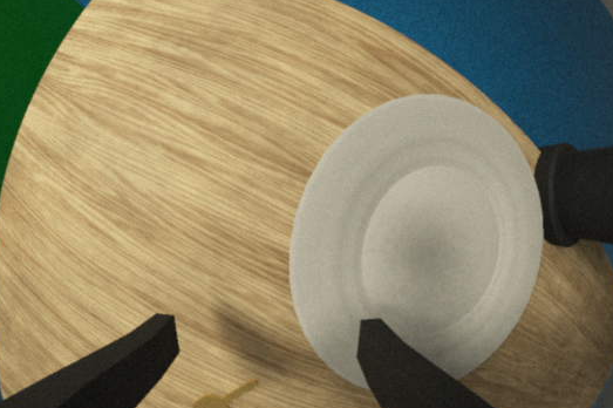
Measured only along the gripper's pointing direction, how far away from the fingertips is the key seen at x=220, y=405? About 4.0cm.
Would the tool's pointing direction hit within 4cm of the key seen at x=220, y=405? No.
Is the plate seen at x=416, y=235 to the gripper's left or to its right? Right.
What is the current distance between the fingertips and point x=218, y=330? About 5.8cm.
